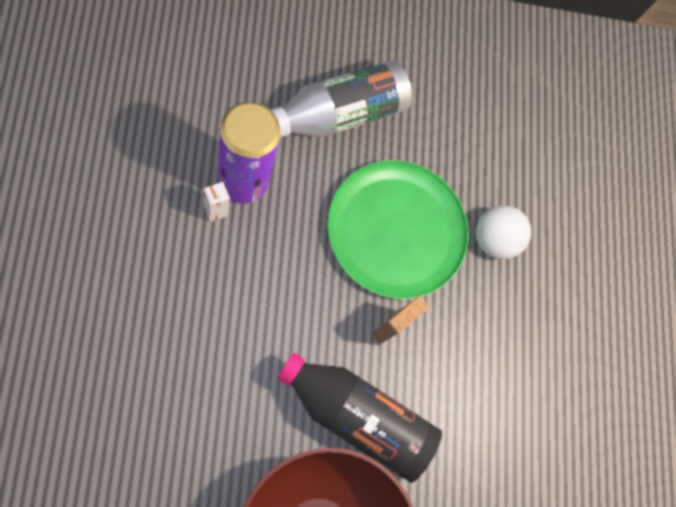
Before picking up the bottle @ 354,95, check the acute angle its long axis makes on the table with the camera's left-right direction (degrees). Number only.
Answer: 23
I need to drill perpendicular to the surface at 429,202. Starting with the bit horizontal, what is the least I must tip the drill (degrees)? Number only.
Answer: 89
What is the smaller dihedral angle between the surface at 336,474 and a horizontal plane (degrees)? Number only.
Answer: 45
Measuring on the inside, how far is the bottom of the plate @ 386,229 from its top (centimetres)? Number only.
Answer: 1.2
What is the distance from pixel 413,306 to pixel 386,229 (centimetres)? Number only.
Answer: 12.4
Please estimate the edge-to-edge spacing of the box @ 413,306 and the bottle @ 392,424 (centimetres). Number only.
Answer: 4.5
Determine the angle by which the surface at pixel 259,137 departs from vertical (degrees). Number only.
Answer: 90
